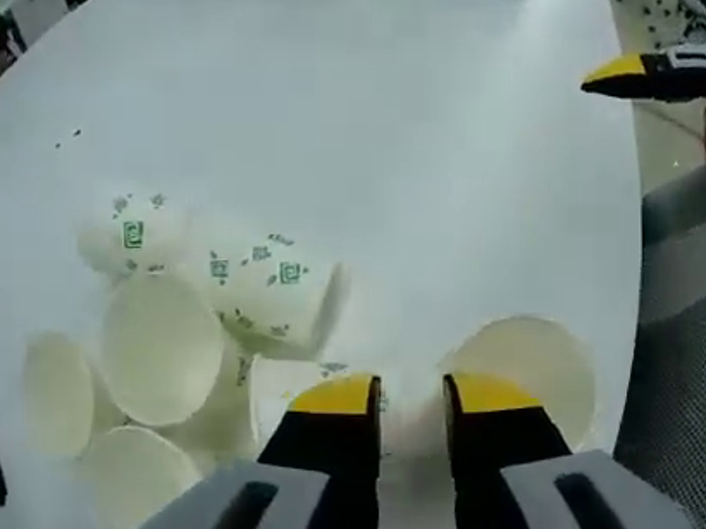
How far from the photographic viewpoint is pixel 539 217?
0.26 meters

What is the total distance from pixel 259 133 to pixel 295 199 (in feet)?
0.28

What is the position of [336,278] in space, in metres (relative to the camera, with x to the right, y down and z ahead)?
(-0.011, 0.010, 0.250)

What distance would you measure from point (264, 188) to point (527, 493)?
273mm

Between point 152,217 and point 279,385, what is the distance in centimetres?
13.2

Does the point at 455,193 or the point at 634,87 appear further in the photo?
the point at 455,193

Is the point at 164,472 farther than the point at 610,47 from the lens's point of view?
No

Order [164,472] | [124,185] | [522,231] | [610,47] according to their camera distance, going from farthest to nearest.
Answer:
[610,47] → [124,185] → [522,231] → [164,472]

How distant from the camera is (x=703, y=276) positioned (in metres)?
0.20

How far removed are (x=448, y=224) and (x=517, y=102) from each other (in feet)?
0.57

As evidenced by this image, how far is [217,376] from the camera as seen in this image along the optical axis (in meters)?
0.14

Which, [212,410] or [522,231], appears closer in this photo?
[212,410]

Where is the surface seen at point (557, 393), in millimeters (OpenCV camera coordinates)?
(83, 59, 131)

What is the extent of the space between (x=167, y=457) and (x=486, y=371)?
14.2cm

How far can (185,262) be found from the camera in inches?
7.34

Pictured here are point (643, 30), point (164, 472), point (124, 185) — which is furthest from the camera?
point (643, 30)

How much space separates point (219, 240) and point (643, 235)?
0.35 metres

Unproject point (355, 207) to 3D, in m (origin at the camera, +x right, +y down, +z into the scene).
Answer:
(0.002, -0.043, 0.272)

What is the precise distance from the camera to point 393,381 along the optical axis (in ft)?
0.72

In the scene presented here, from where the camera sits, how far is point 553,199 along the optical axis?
0.27m

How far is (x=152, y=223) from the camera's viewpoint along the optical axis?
20.5 centimetres

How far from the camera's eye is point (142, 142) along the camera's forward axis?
12.48 inches

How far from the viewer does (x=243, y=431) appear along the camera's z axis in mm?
200
